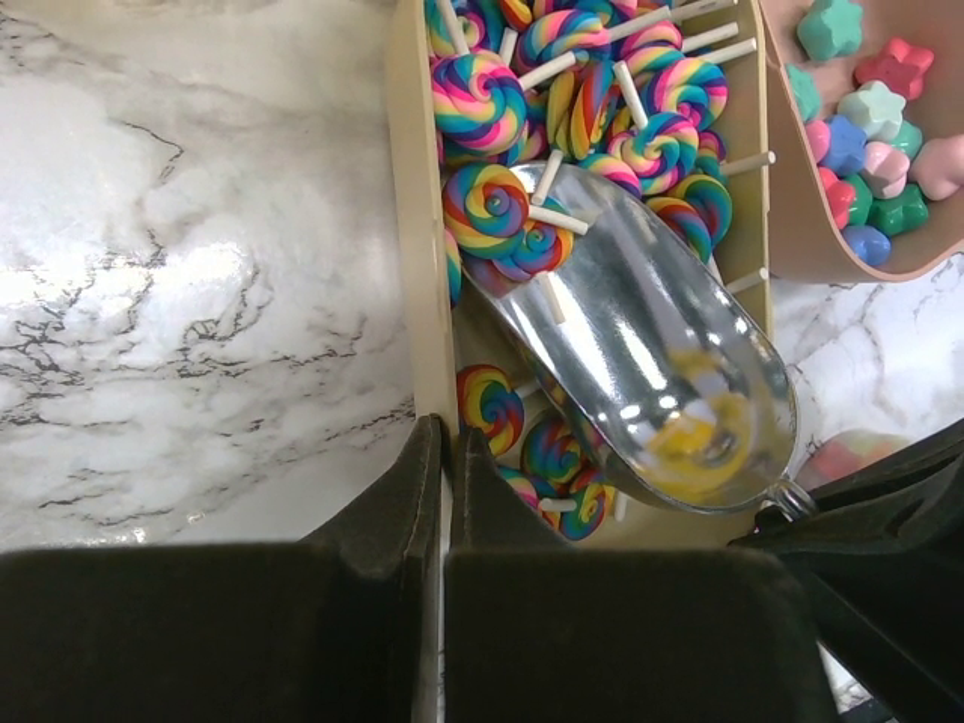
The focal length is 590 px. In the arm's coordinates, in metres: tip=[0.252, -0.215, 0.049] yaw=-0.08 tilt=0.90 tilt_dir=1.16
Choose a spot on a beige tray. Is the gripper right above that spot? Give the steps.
Beige tray: pixel (440, 350)
Going straight down, the gripper lands at: (421, 425)
Error right in the picture ≈ -0.008 m, after correcting for the viewing angle (in raw pixels, the point is right of the landing spot)
Error up in the picture ≈ 0.023 m
Picture right, in the arm's axes = (cos(yaw), sin(yaw)) = (cos(-0.08), sin(-0.08)) = (0.997, -0.080)
Picture up, in the arm's axes = (-sin(yaw), cos(yaw)) = (0.080, 0.997)
Move = error right · picture right + error up · picture up = -0.008 · (0.997, -0.080) + 0.023 · (0.080, 0.997) = (-0.006, 0.024) m
Target = tip + move = (0.252, -0.215) + (-0.006, 0.024) = (0.246, -0.191) m
Distance to move = √((-0.006)² + 0.024²) = 0.025 m
Lined up (within 0.02 m)? 0.025 ≥ 0.02, so no
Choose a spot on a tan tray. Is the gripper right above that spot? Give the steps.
Tan tray: pixel (808, 249)
Going straight down, the gripper lands at: (421, 425)
Error right in the picture ≈ 0.121 m
Error up in the picture ≈ 0.056 m
Picture right, in the arm's axes = (cos(yaw), sin(yaw)) = (cos(-0.08), sin(-0.08)) = (0.997, -0.080)
Picture up, in the arm's axes = (-sin(yaw), cos(yaw)) = (0.080, 0.997)
Move = error right · picture right + error up · picture up = 0.121 · (0.997, -0.080) + 0.056 · (0.080, 0.997) = (0.125, 0.046) m
Target = tip + move = (0.252, -0.215) + (0.125, 0.046) = (0.377, -0.169) m
Distance to move = √(0.125² + 0.046²) = 0.133 m
Lined up (within 0.02 m)? 0.133 ≥ 0.02, so no
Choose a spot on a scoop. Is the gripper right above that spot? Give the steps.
Scoop: pixel (668, 383)
Going straight down, the gripper lands at: (421, 425)
Error right in the picture ≈ 0.050 m
Error up in the picture ≈ 0.014 m
Picture right, in the arm's axes = (cos(yaw), sin(yaw)) = (cos(-0.08), sin(-0.08)) = (0.997, -0.080)
Picture up, in the arm's axes = (-sin(yaw), cos(yaw)) = (0.080, 0.997)
Move = error right · picture right + error up · picture up = 0.050 · (0.997, -0.080) + 0.014 · (0.080, 0.997) = (0.051, 0.010) m
Target = tip + move = (0.252, -0.215) + (0.051, 0.010) = (0.303, -0.205) m
Distance to move = √(0.051² + 0.010²) = 0.052 m
Lined up (within 0.02 m)? 0.052 ≥ 0.02, so no
